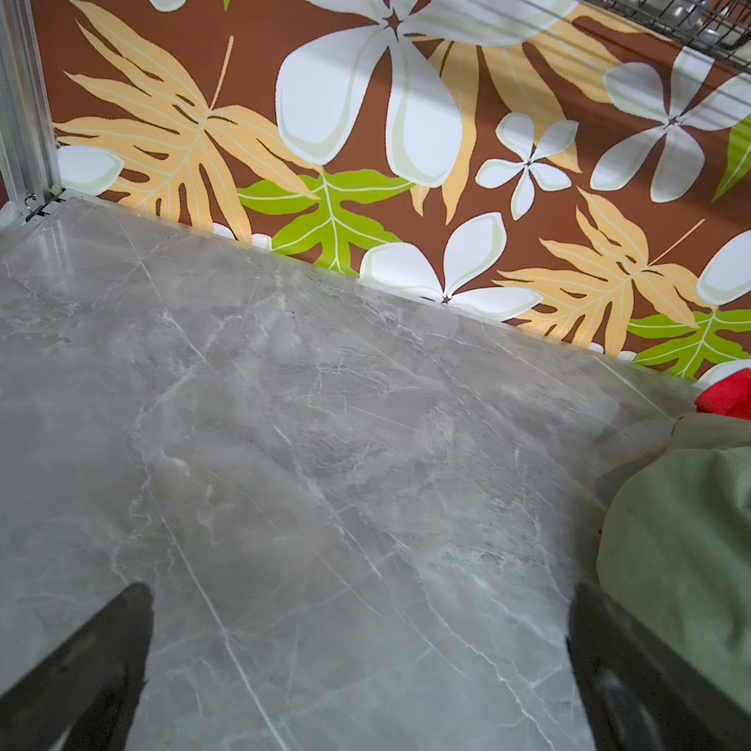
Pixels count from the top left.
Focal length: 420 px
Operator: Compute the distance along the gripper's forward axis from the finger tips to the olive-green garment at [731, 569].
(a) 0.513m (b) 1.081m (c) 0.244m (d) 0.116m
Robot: d
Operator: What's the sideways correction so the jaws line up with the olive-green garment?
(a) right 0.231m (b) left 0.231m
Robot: a
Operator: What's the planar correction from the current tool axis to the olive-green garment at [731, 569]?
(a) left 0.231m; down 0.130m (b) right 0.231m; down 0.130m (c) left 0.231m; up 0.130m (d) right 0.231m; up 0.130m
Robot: b
